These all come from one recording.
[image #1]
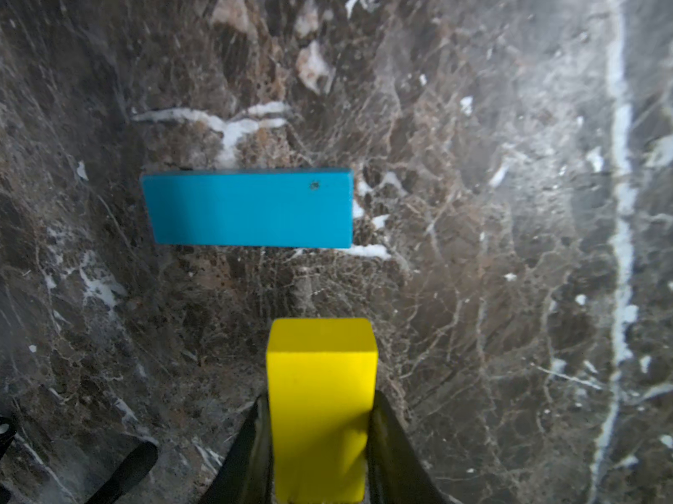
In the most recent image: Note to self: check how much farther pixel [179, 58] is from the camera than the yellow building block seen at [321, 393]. That's about 3 cm.
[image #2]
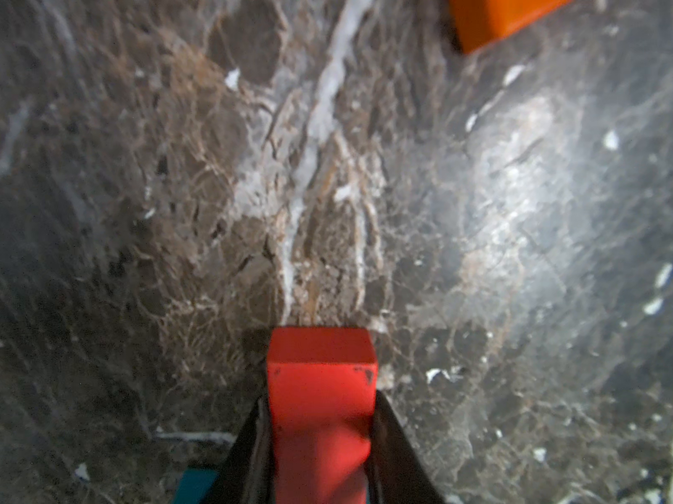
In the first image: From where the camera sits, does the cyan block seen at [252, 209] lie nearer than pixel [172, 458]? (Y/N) Y
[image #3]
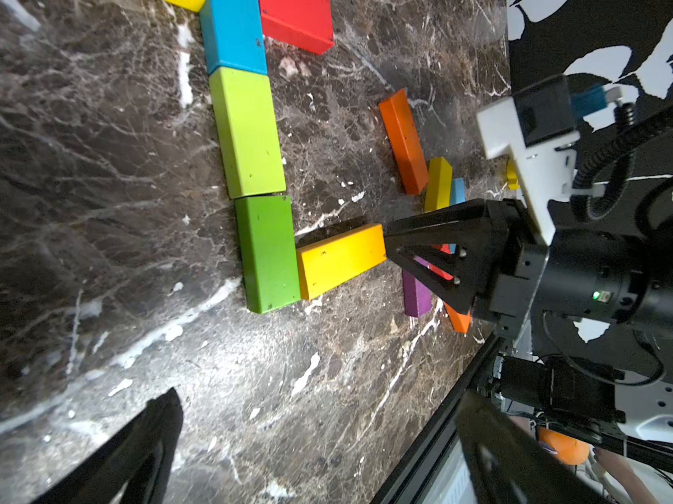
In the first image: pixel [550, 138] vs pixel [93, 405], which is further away The more distant is pixel [93, 405].
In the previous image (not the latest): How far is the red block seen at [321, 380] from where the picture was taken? 8 cm or so.
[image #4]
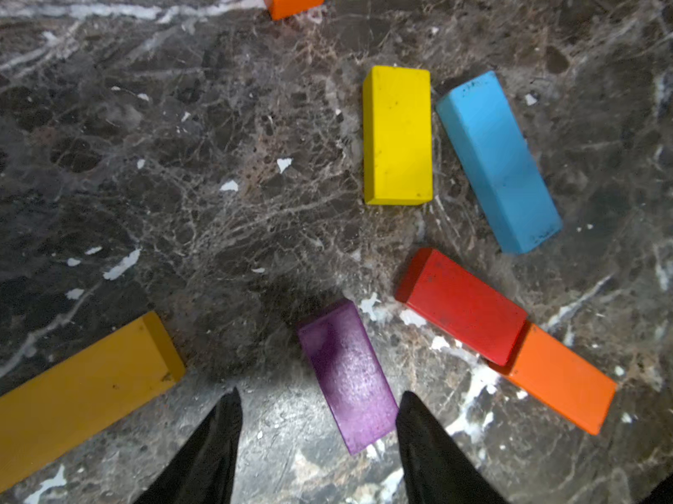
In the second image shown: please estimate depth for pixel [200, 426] Somewhere near 10 cm.
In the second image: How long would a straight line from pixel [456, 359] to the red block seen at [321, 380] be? Best guess: 5 cm.
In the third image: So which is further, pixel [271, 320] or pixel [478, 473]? That's pixel [271, 320].
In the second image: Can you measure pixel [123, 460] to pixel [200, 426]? It's about 4 cm.
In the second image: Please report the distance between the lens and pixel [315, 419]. Estimated at 8 cm.
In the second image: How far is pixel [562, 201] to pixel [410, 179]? Around 4 cm.
